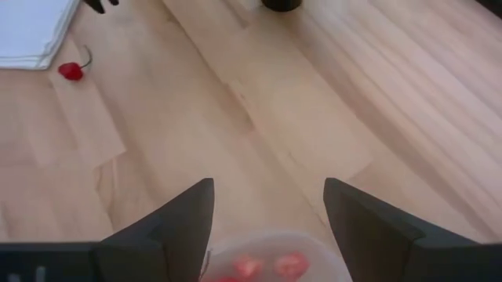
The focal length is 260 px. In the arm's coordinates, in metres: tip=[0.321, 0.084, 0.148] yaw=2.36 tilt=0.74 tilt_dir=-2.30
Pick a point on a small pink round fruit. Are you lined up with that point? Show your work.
Small pink round fruit: pixel (292, 265)
Spot straight below the gripper: (266, 220)
Gap right in the image ≈ 0.024 m
Gap up in the image ≈ -0.043 m
Image right, in the arm's axes = (cos(yaw), sin(yaw)) = (cos(2.36), sin(2.36)) = (-0.710, 0.704)
Image up, in the arm's axes = (-sin(yaw), cos(yaw)) = (-0.704, -0.710)
Move = gap right × image right + gap up × image up = 0.024 × (-0.710, 0.704) + (-0.043) × (-0.704, -0.710) = (0.013, 0.047) m
Target = tip + move = (0.321, 0.084) + (0.013, 0.047) = (0.334, 0.131) m
Distance to move = √(0.013² + 0.047²) = 0.049 m
Lined up (within 0.02 m)? 0.049 ≥ 0.02, so no
